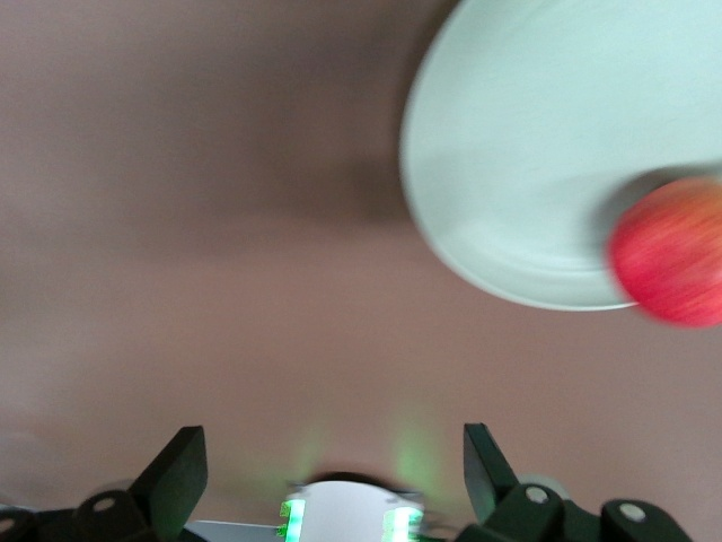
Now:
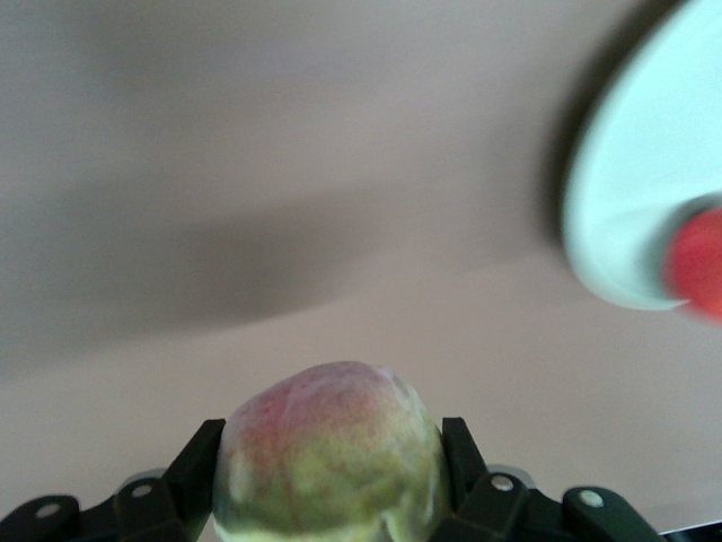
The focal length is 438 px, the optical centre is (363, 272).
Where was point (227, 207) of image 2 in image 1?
[133, 143]
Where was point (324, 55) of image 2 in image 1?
[181, 17]
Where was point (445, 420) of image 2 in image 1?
on the gripper
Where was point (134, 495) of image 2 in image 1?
on the gripper
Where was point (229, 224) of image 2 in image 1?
[138, 158]
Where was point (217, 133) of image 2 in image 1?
[112, 79]
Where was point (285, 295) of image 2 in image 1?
[195, 226]
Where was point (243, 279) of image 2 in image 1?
[158, 207]
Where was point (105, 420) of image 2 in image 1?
[80, 309]
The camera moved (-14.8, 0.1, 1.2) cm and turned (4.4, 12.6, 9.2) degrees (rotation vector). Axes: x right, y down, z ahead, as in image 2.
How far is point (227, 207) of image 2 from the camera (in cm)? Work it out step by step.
Same point in image 1: (133, 143)
Lens distortion: small
With the camera's turn undone = (133, 143) rotated by (-4.4, -12.6, -9.2) degrees = (-21, 213)
Shift in x = -21 - 227 = -248 px
Pixels from centre = -21 - 363 = -384 px
Depth = (focal length * move right - pixels from centre * move ahead) / shift = (438 * (-14.8) - (-384) * 1.2) / (-248) = (-6482.4 - (-460.8)) / (-248) = -6021.6 / (-248) = 24.3 cm
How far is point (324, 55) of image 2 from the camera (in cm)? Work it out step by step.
Same point in image 1: (181, 17)
Lens distortion: small
With the camera's turn undone = (181, 17) rotated by (-4.4, -12.6, -9.2) degrees = (24, 72)
Shift in x = 24 - 324 = -300 px
Pixels from centre = 24 - 363 = -339 px
Depth = (focal length * move right - pixels from centre * move ahead) / shift = (438 * (-14.8) - (-339) * 1.2) / (-300) = (-6482.4 - (-406.8)) / (-300) = -6075.6 / (-300) = 20.3 cm
